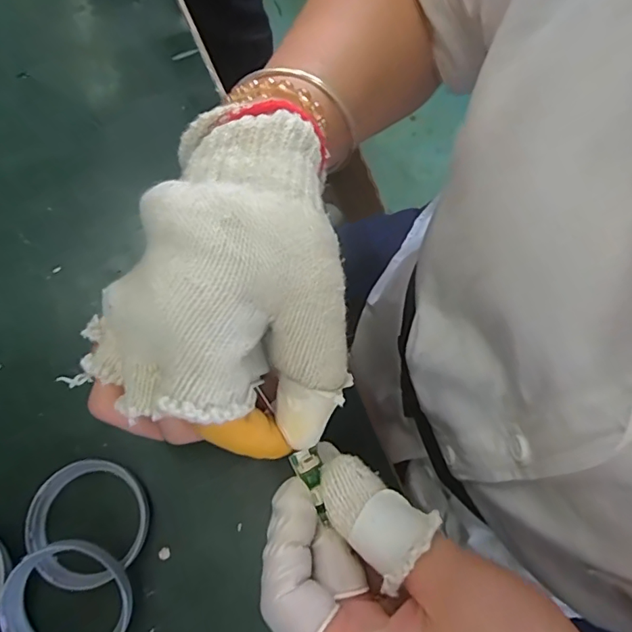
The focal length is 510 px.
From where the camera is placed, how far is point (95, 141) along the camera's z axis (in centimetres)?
33.5

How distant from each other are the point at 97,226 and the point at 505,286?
24.5cm

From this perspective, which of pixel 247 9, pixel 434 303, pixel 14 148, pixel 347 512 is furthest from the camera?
pixel 247 9

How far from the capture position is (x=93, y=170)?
0.329 m

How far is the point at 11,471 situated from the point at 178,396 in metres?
0.161

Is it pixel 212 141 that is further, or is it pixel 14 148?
pixel 14 148

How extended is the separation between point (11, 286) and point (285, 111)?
8.15 inches

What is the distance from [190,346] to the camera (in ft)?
0.566

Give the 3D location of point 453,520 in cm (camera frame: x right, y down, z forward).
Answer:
(10.5, 15.5, 38.8)

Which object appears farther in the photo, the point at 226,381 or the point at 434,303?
the point at 434,303

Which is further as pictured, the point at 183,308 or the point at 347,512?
the point at 347,512

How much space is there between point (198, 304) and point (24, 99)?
0.274 metres

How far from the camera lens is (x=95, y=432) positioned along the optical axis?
280 mm

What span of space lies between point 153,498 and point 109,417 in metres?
0.086

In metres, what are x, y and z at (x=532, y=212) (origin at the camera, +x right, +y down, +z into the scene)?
(0.076, -0.036, 0.178)

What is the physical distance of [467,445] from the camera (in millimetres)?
262

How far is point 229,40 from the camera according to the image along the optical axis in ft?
2.618

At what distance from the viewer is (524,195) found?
181 millimetres

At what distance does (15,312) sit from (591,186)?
0.301m

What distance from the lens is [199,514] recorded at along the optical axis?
0.267 meters

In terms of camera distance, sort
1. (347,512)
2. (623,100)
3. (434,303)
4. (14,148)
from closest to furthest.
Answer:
(623,100) → (347,512) → (434,303) → (14,148)

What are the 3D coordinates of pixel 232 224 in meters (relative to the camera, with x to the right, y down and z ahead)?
(-0.030, -0.032, 0.181)

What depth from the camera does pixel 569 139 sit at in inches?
6.50
